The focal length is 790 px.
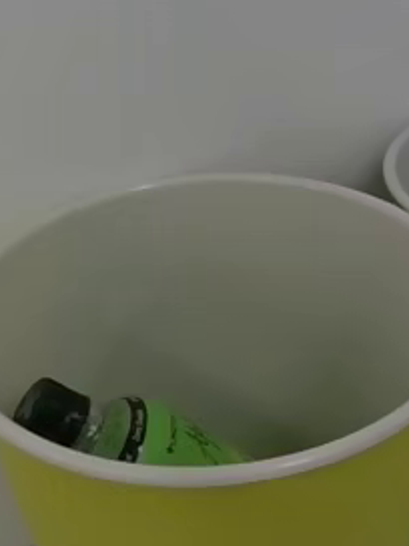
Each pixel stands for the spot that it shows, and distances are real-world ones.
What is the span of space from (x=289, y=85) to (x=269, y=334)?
0.13m

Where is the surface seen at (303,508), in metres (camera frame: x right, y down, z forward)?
(0.031, 0.075, 0.257)

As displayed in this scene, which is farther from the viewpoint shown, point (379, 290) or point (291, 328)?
point (291, 328)

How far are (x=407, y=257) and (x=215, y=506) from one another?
15.7 cm

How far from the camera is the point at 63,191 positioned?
0.40 m

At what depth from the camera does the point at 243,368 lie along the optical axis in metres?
0.45

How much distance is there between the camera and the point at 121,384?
43.8 centimetres

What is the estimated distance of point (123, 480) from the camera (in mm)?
242

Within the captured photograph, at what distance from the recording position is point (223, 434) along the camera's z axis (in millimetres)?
472

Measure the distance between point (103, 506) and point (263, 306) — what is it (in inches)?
7.50

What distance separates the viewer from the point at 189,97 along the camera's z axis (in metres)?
0.40

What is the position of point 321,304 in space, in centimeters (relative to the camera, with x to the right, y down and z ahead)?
(6.0, 1.5, 40.7)

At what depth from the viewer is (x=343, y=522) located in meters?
0.27

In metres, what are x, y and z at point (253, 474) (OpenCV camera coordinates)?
(0.014, 0.060, 0.239)

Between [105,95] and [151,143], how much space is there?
0.118 feet

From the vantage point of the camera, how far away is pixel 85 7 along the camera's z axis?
358mm

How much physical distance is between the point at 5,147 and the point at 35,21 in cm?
6.2

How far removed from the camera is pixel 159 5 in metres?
0.37

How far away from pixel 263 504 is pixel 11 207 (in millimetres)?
209
